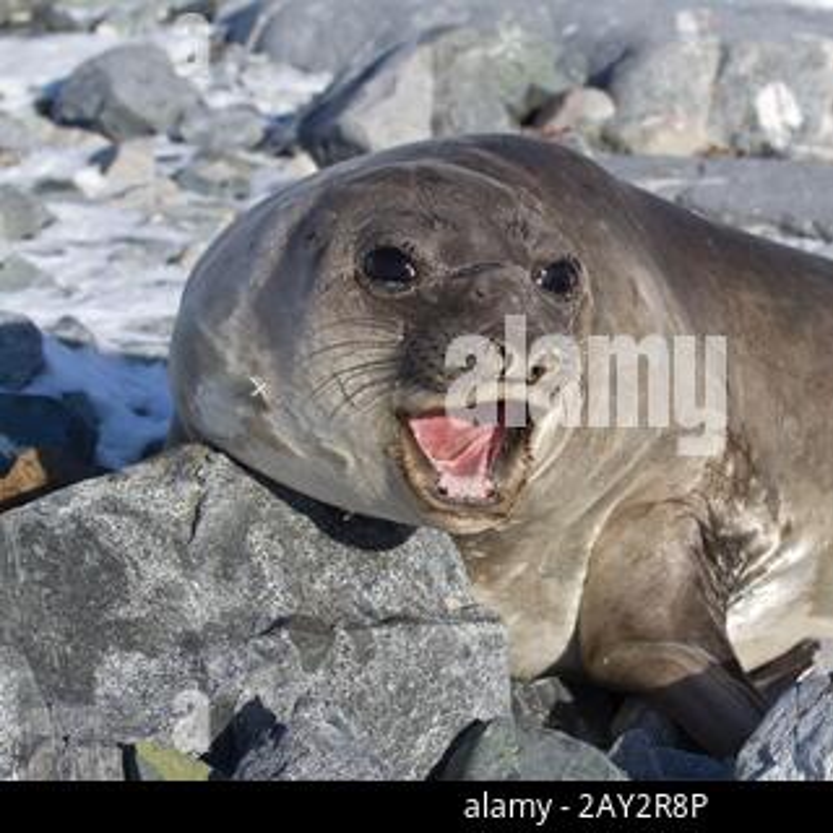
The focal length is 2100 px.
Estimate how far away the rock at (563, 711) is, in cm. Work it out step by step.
Opposite edges: (511, 689), (612, 722)
True size ≈ 20.1 cm
Size in pixels = √((612 - 511)² + (722 - 689)²) = 106 px
Distance = focal length × true size / size in pixels = 2100 × 20.1 / 106 = 398.2 cm
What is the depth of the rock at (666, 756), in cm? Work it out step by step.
Opposite edges: (615, 763), (729, 764)
True size ≈ 18.3 cm
Size in pixels = √((729 - 615)² + (764 - 763)²) = 114 px
Distance = focal length × true size / size in pixels = 2100 × 18.3 / 114 = 337.1 cm
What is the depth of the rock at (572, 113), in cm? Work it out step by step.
Opposite edges: (539, 112), (613, 117)
True size ≈ 35.0 cm
Size in pixels = √((613 - 539)² + (117 - 112)²) = 74 px
Distance = focal length × true size / size in pixels = 2100 × 35.0 / 74 = 993.2 cm
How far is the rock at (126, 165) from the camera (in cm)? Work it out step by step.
Opposite edges: (101, 170), (156, 158)
True size ≈ 22.7 cm
Size in pixels = √((156 - 101)² + (170 - 158)²) = 56 px
Distance = focal length × true size / size in pixels = 2100 × 22.7 / 56 = 851.2 cm
